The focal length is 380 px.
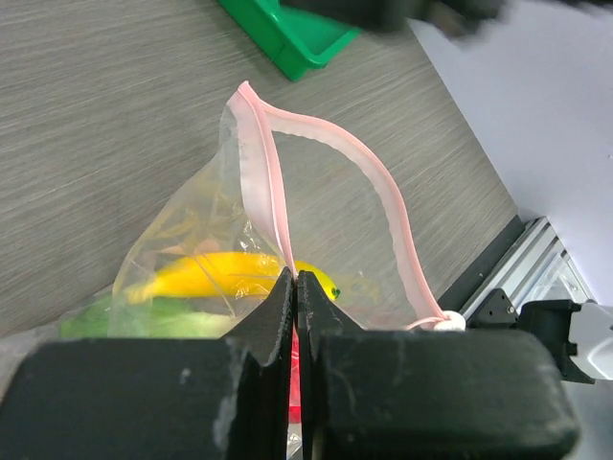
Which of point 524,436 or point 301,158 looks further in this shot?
point 301,158

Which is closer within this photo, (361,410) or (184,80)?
(361,410)

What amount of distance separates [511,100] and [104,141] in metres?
0.611

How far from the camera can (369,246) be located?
47.5 cm

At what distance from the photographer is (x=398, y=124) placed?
1.826 ft

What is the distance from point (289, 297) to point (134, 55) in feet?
1.258

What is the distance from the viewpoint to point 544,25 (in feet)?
1.782

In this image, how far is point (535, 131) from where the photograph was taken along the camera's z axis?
24.36 inches

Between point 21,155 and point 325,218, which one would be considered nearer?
point 21,155

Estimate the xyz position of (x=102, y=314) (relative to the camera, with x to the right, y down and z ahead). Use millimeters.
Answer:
(-173, 70, 315)

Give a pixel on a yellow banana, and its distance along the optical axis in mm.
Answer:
(221, 273), 315 mm

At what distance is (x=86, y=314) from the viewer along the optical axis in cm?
31.3

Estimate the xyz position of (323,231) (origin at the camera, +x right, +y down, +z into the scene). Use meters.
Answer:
(0.019, -0.001, 0.449)

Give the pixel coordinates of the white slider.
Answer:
[447, 323]

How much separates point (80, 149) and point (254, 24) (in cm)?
24.4

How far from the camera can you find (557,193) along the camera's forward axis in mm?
644

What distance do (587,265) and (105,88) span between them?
0.790m

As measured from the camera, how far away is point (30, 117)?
0.333m

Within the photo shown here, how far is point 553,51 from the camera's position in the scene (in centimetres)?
55.1
